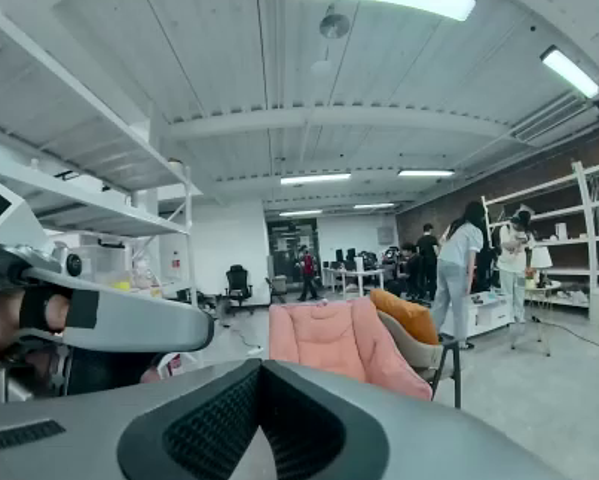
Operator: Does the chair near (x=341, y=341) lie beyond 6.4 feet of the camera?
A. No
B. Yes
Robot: A.
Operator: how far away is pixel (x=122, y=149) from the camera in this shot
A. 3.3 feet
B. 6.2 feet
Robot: A.
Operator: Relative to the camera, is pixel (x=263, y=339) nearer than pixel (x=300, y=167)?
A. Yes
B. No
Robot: A.
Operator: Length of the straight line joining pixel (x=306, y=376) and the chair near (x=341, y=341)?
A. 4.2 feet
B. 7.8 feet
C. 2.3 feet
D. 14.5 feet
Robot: A.
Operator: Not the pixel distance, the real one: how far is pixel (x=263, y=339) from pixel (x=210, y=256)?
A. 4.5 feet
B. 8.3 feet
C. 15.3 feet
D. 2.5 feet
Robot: B.
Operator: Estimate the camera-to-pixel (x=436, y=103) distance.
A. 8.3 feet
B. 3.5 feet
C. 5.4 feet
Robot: A.
